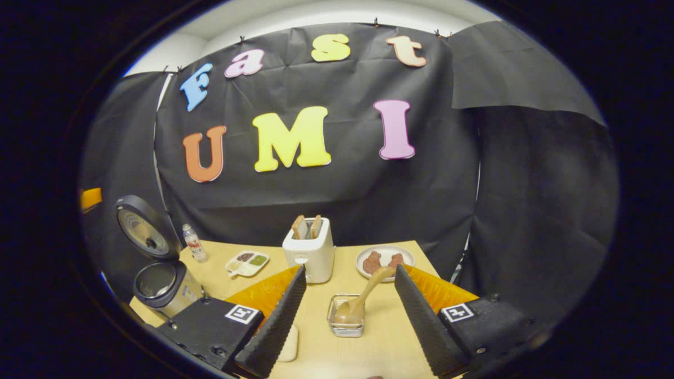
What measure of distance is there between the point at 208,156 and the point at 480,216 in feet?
4.749

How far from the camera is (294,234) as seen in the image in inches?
21.20

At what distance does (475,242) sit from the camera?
733mm

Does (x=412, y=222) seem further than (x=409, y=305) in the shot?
Yes

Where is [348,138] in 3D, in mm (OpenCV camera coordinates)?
(48, -257, 780)

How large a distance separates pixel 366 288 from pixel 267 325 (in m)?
0.300

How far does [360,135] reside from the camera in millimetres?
772

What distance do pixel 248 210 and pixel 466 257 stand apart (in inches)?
48.95

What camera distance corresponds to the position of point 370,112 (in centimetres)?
75.9

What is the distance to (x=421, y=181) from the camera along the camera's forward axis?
790 millimetres

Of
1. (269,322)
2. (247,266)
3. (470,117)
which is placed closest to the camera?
(269,322)

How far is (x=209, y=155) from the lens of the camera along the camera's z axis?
2.465 feet

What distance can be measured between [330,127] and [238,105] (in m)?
0.492

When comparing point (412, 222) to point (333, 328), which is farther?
point (412, 222)

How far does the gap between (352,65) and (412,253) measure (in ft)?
3.339

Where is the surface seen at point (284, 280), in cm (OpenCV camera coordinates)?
(-4.0, 7.5, 11.5)

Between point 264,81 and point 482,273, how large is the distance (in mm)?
1599

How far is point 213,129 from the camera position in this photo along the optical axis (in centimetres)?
72.4

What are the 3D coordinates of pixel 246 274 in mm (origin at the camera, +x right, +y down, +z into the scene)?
(-332, 338, 524)

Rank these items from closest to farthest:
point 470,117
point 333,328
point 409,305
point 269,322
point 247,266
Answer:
point 269,322
point 409,305
point 333,328
point 247,266
point 470,117

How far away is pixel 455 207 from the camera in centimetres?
79.2

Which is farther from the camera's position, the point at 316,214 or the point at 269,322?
the point at 316,214

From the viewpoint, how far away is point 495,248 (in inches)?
22.58
